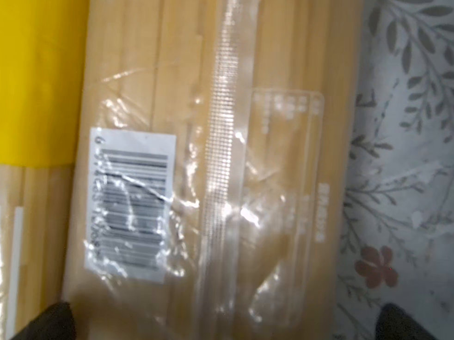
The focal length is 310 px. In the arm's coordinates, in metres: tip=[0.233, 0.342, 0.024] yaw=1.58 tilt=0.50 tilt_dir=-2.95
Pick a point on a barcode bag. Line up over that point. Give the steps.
Barcode bag: at (220, 75)
Going straight down, the gripper lands at: (221, 321)
Offset right in the picture ≈ 0.002 m
Offset up in the picture ≈ 0.066 m
Picture right, in the arm's axes = (cos(yaw), sin(yaw)) = (cos(1.58), sin(1.58)) = (-0.009, 1.000)
Picture up, in the arm's axes = (-sin(yaw), cos(yaw)) = (-1.000, -0.009)
Move = offset right · picture right + offset up · picture up = 0.002 · (-0.009, 1.000) + 0.066 · (-1.000, -0.009) = (-0.066, 0.001) m
New position = tip + move = (0.233, 0.342) + (-0.066, 0.001) = (0.167, 0.343) m
Length of the move = √((-0.066)² + 0.001²) = 0.066 m
Lined up before moving (within 0.02 m)? 0.066 ≥ 0.02, so no
